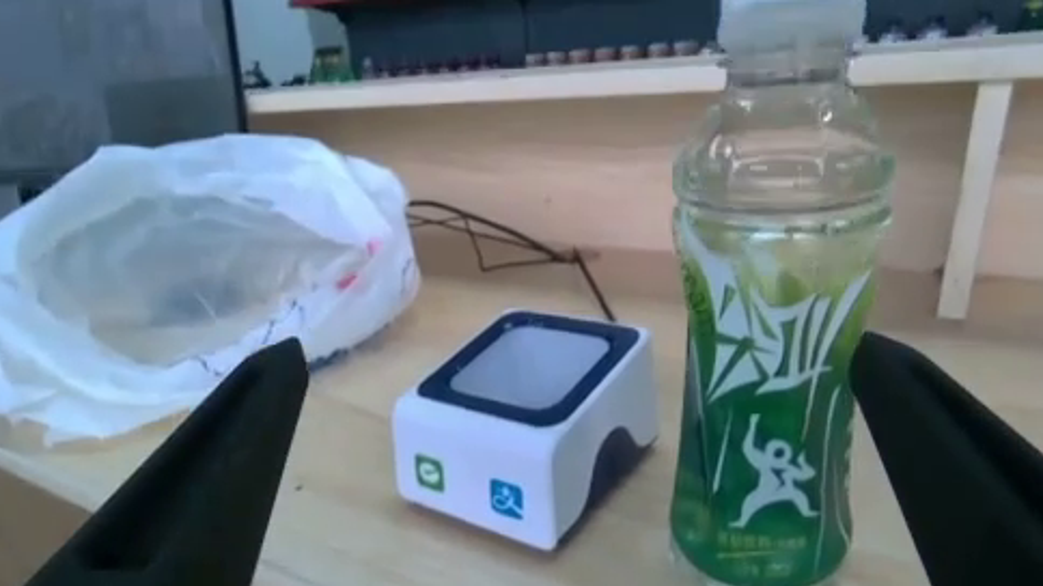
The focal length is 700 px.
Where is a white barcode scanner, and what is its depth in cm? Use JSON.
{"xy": [524, 425], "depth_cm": 31.4}
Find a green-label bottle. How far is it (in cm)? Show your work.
Position in the image: (776, 324)
Edge pixels: (685, 301), (870, 303)
Size in the image = sqrt((870 - 685)^2 + (303 - 301)^2) = 185 px
Physical size ≈ 5.7 cm
Distance = focal length * physical size / size in the image = 700 * 5.7 / 185 = 21.6 cm
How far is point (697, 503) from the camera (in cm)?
27.1
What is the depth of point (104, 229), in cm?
60.1
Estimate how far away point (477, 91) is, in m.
0.628
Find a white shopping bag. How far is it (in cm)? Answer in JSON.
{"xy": [179, 268], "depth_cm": 66.6}
